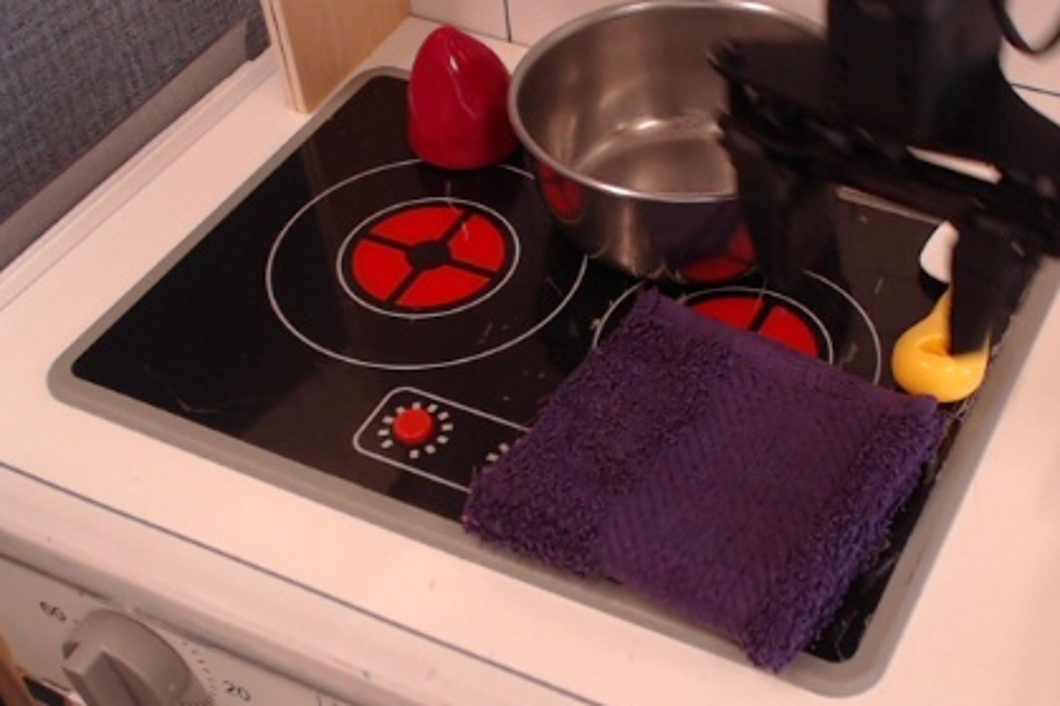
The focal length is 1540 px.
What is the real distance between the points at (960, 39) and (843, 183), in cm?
5.3
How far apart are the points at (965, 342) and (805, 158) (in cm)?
6.4
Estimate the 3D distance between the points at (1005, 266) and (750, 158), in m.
0.07
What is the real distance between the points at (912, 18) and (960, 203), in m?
0.06
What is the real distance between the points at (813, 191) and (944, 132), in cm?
6.2
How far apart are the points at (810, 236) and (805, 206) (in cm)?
1.3
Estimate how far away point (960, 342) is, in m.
0.40
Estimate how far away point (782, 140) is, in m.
0.40
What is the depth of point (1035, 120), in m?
0.37
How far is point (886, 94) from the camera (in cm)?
36.6
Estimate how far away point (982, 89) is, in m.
0.38
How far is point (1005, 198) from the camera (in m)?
0.37
